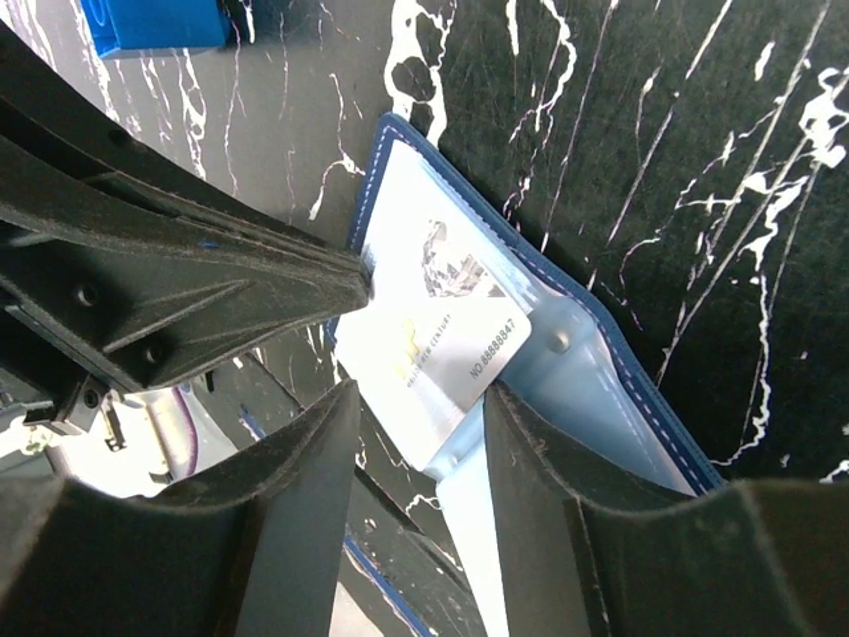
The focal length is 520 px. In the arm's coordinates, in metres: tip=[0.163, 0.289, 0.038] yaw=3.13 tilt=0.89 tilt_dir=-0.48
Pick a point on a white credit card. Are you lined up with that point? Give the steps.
White credit card: at (438, 331)
Spot straight below the gripper: (444, 379)
Error right in the image ~ -0.003 m
Error up in the image ~ 0.015 m
Image right, in the arm's axes = (cos(yaw), sin(yaw)) = (cos(3.13), sin(3.13)) = (-1.000, 0.012)
Image up, in the arm's axes = (-sin(yaw), cos(yaw)) = (-0.012, -1.000)
Move = error right * image right + error up * image up = -0.003 * (-1.000, 0.012) + 0.015 * (-0.012, -1.000) = (0.003, -0.015) m
Goal = tip + move = (0.163, 0.289) + (0.003, -0.015) = (0.166, 0.274) m
Distance to move = sqrt(0.003**2 + (-0.015)**2) = 0.015 m
Lined up (within 0.02 m)? 0.015 < 0.02, so yes
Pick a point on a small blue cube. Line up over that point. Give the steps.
Small blue cube: at (125, 27)
Spot straight below the gripper: (444, 379)
Error right in the image ~ -0.127 m
Error up in the image ~ 0.093 m
Image right, in the arm's axes = (cos(yaw), sin(yaw)) = (cos(3.13), sin(3.13)) = (-1.000, 0.012)
Image up, in the arm's axes = (-sin(yaw), cos(yaw)) = (-0.012, -1.000)
Move = error right * image right + error up * image up = -0.127 * (-1.000, 0.012) + 0.093 * (-0.012, -1.000) = (0.126, -0.095) m
Goal = tip + move = (0.163, 0.289) + (0.126, -0.095) = (0.289, 0.194) m
Distance to move = sqrt(0.126**2 + (-0.095)**2) = 0.158 m
Lined up before moving (within 0.02 m)? 0.158 >= 0.02, so no
